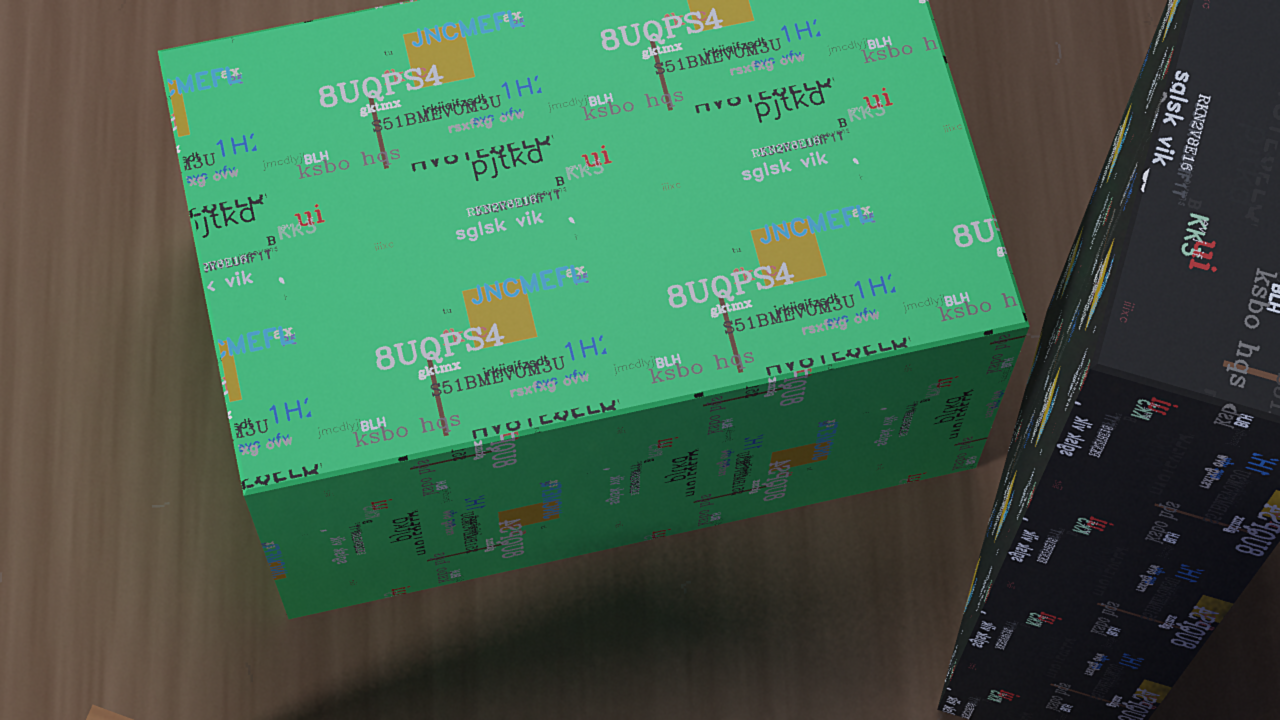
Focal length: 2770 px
[request] Please determine whether the box seen at 583,274 is closer to the camera than point 168,176. (Y/N)
[reply] Y
[request] Distance of point 139,693 relative to the box seen at 583,274? Roughly is fine.
[reply] The distance from the box seen at 583,274 to point 139,693 is 139 mm.
[request] between point 187,262 and point 506,294 which is further from camera
[reply] Of point 187,262 and point 506,294, the one sitting further away is point 187,262.
[request] What is the distance between the camera and point 302,708? Roughly is fine.
[reply] The distance from the camera to point 302,708 is 583 mm.
[request] Compare point 211,26 with point 255,252: which one is closer to the camera?
[reply] Point 211,26 and point 255,252 differ in depth, and the closer of them is point 255,252.
[request] How far into the scene is point 139,693, counting from the camera? Roughly is fine.
[reply] Along the camera's viewing axis, point 139,693 is 584 mm out.
[request] Judging from the image, how far is point 302,708 from point 168,176? Roughly is fine.
[reply] From point 302,708 to point 168,176 it is 129 mm.
